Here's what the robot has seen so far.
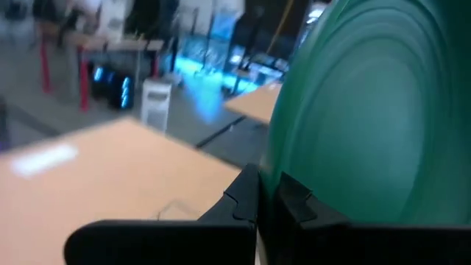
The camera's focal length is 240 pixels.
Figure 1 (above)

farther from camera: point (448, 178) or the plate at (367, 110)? point (448, 178)
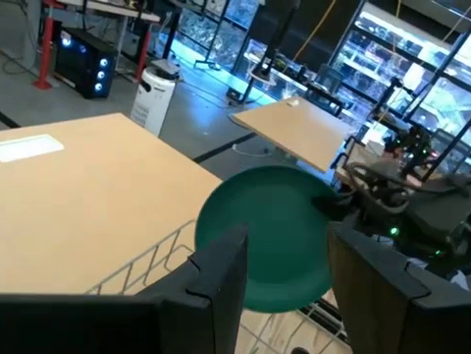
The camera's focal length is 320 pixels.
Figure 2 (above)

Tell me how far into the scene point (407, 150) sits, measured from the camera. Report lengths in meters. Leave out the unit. 2.57
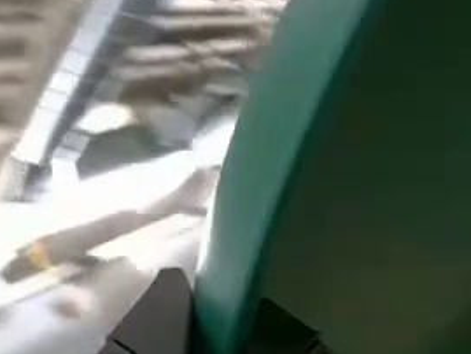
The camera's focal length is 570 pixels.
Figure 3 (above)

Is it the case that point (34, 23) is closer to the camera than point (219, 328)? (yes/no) No
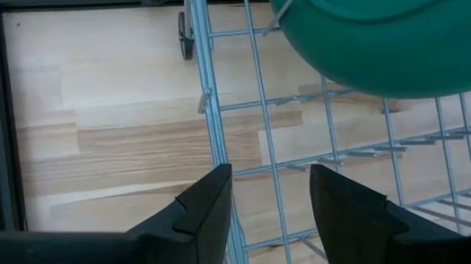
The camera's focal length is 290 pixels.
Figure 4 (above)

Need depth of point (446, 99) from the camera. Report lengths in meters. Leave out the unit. 0.35
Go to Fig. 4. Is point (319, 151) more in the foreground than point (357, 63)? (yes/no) No
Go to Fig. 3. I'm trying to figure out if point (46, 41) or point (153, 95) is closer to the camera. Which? point (46, 41)
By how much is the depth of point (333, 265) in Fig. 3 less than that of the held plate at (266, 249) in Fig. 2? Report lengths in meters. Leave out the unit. 0.40
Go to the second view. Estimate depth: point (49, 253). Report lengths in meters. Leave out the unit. 0.69
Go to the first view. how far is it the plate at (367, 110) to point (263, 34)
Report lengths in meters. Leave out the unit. 4.07
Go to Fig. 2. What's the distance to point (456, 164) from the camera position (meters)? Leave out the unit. 3.04
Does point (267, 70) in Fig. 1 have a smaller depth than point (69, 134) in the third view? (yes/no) No
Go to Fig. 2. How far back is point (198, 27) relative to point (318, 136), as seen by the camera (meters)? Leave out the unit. 2.11
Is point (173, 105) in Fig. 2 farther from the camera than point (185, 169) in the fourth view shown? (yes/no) Yes
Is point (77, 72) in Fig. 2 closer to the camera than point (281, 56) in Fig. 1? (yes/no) Yes
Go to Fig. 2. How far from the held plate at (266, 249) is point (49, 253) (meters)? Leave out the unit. 0.47
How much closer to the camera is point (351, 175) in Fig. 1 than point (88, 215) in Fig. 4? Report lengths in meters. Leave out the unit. 0.14
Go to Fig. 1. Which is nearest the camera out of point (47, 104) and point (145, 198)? point (145, 198)
